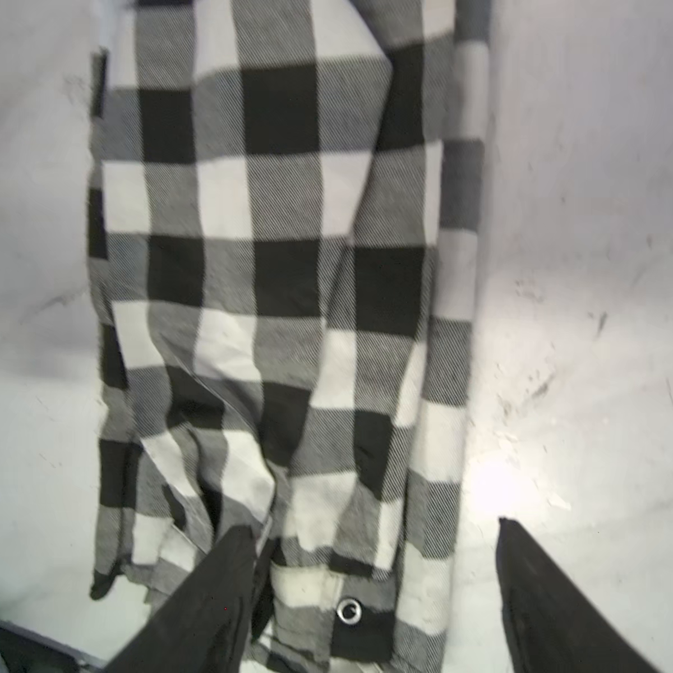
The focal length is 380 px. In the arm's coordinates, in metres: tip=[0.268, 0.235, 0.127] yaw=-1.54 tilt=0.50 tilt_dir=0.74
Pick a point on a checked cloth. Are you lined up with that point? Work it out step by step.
Checked cloth: pixel (285, 180)
Where the gripper would land: (432, 418)
Gap right in the image: about -0.071 m
Gap up in the image: about 0.108 m
Image right, in the arm's axes = (cos(yaw), sin(yaw)) = (cos(-1.54), sin(-1.54)) = (0.031, -1.000)
Image up, in the arm's axes = (-sin(yaw), cos(yaw)) = (1.000, 0.031)
Move = gap right * image right + gap up * image up = -0.071 * (0.031, -1.000) + 0.108 * (1.000, 0.031) = (0.106, 0.074) m
Target = tip + move = (0.268, 0.235) + (0.106, 0.074) = (0.374, 0.309) m
Length of the move = sqrt(0.106^2 + 0.074^2) = 0.129 m
Lined up (within 0.02 m)? 0.129 >= 0.02, so no
